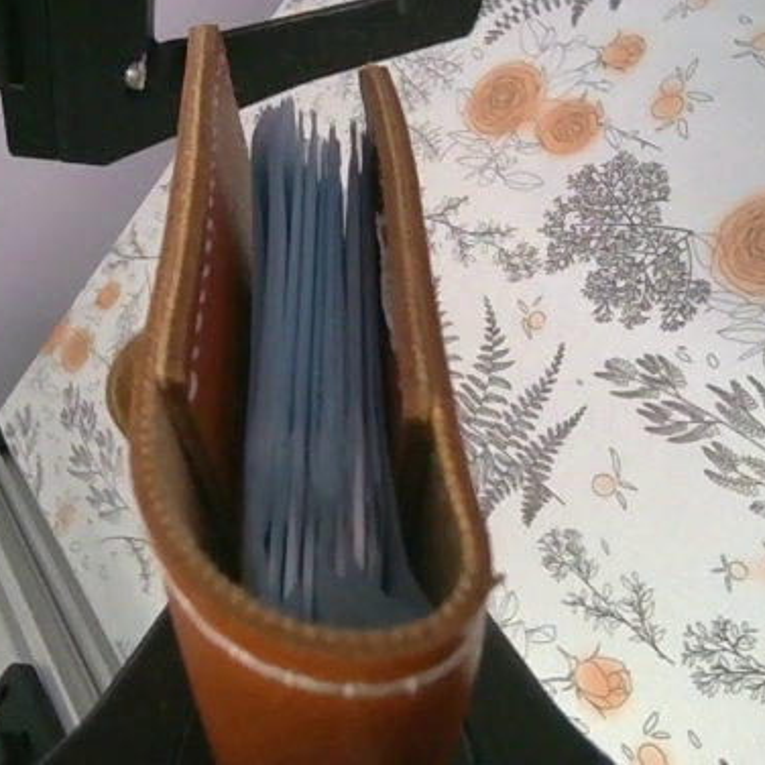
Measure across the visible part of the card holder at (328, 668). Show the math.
Physical size ≈ 2.1 cm
Edges: (127, 433), (447, 372)
Size in pixels = √((447 − 127)² + (433 − 372)²) = 326 px
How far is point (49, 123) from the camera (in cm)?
15.4
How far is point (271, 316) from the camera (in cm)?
7.1
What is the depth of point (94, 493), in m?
0.48
